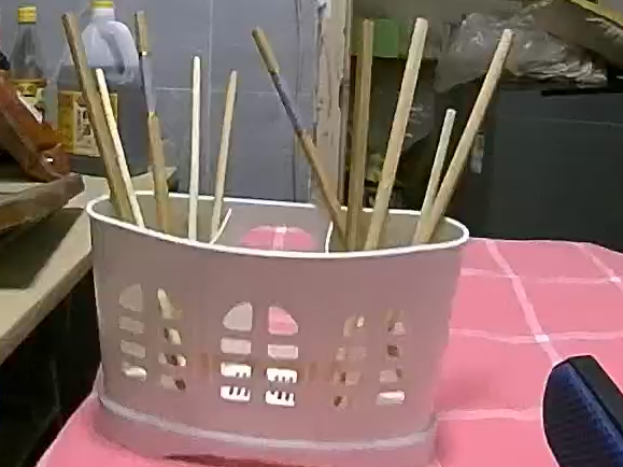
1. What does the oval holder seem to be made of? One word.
Plastic
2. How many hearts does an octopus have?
An octopus has three hearts.
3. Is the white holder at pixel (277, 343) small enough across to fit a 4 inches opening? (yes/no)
No
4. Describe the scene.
A pale oval container with cut-out openings holds several thin sticks that look like chopsticks. It stands on a pink cloth with white lines. Behind it are some bottles on the left, a grey wall, and a dark surface with clear plastic bags on the right.
